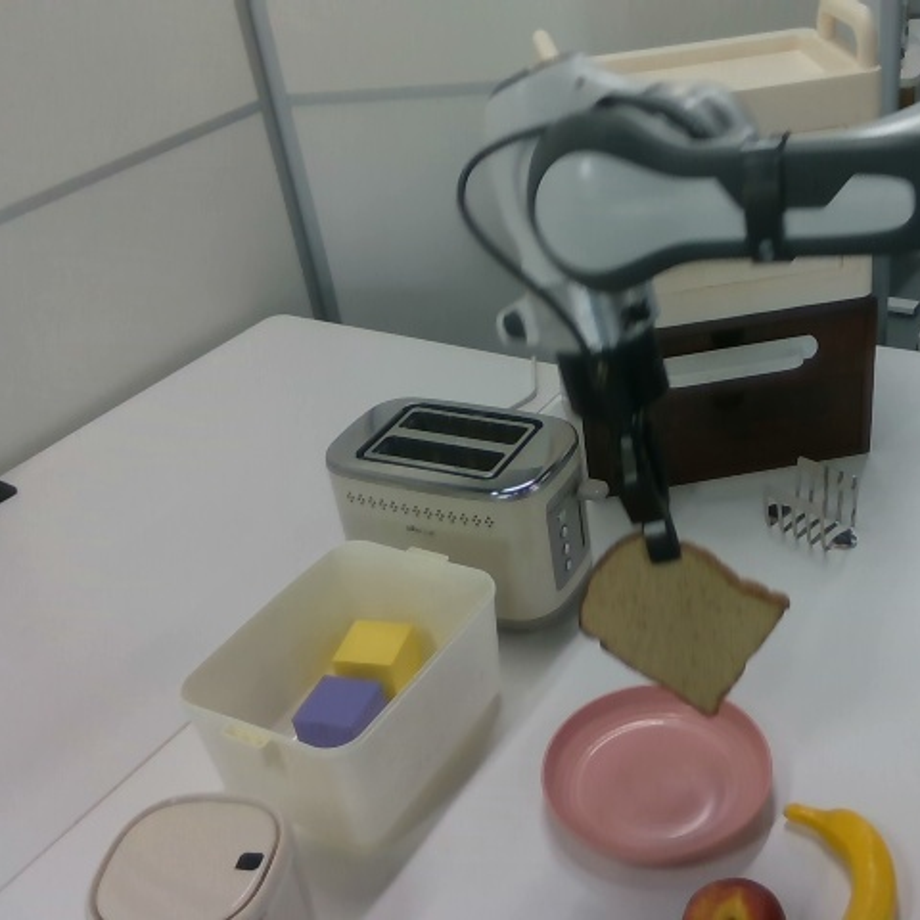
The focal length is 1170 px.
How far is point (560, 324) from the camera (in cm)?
79.3
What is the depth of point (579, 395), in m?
0.821
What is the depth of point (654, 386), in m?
0.821
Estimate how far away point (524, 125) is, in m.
0.746
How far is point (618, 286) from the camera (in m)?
0.678
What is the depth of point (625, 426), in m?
0.818
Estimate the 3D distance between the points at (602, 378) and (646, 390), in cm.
3.3
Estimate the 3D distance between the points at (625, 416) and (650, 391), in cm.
2.5
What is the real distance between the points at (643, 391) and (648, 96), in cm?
20.2
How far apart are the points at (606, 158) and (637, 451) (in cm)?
24.4
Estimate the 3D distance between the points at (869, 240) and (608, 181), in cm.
14.4
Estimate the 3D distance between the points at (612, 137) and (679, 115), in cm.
7.0
